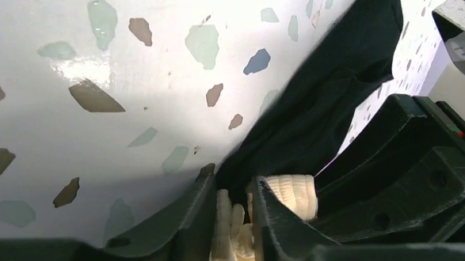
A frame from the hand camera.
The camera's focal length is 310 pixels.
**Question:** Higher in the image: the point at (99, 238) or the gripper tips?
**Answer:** the gripper tips

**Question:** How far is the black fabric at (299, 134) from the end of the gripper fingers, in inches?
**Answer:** 2.2

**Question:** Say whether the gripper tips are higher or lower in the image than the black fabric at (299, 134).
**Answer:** lower

